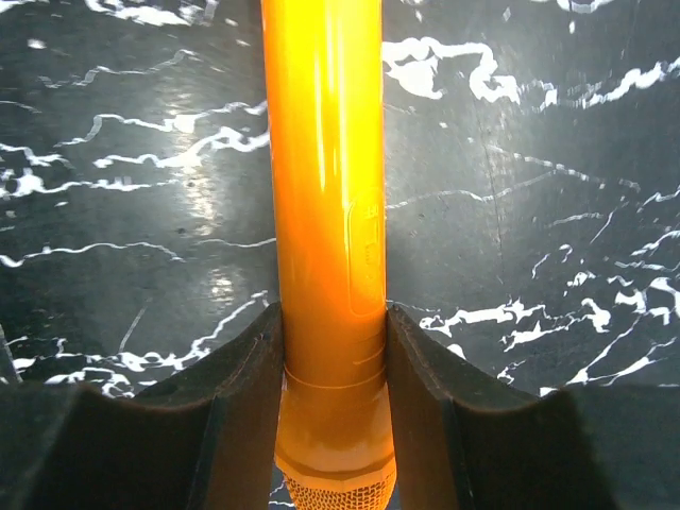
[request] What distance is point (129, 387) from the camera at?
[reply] 200 mm
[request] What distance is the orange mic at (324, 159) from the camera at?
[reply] 108 mm
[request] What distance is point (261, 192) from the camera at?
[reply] 180 mm
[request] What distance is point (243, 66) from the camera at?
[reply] 166 mm
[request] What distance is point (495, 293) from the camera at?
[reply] 203 mm
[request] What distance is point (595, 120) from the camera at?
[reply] 184 mm
